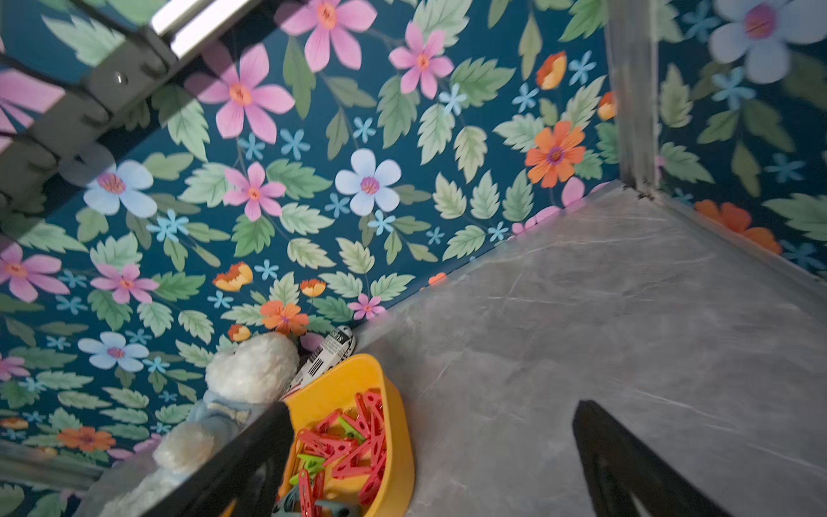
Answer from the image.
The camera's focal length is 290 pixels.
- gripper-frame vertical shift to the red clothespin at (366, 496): down 25.7 cm
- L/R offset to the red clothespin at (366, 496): left 6.3 cm
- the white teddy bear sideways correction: left 24.9 cm
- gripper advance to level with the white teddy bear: 22.9 cm
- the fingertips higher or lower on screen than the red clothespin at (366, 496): higher
